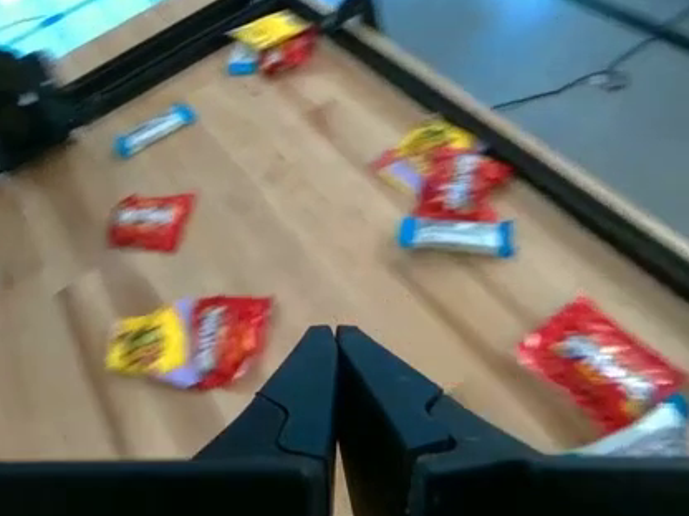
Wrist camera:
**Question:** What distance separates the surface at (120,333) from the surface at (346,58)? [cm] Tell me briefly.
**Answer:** Best guess: 39.5 centimetres.

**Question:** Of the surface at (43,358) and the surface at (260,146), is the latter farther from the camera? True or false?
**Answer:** True.

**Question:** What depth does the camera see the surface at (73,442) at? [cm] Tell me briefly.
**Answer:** It's 40.8 centimetres away.

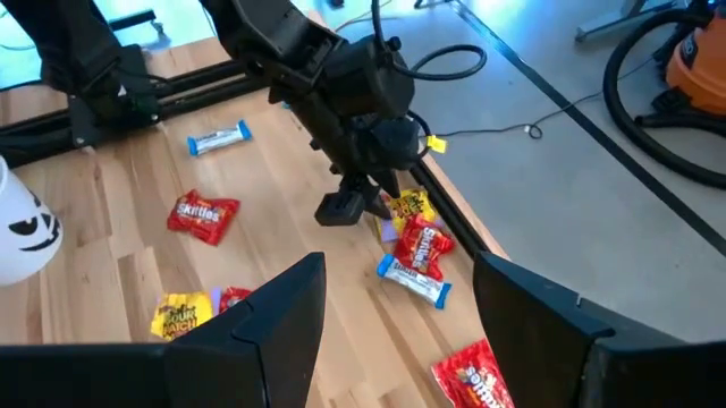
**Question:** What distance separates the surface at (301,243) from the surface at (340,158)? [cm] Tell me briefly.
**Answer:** Best guess: 13.6 centimetres.

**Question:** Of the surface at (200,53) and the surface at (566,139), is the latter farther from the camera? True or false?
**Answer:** True.

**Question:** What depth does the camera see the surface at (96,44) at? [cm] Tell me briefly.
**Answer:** It's 46.7 centimetres away.

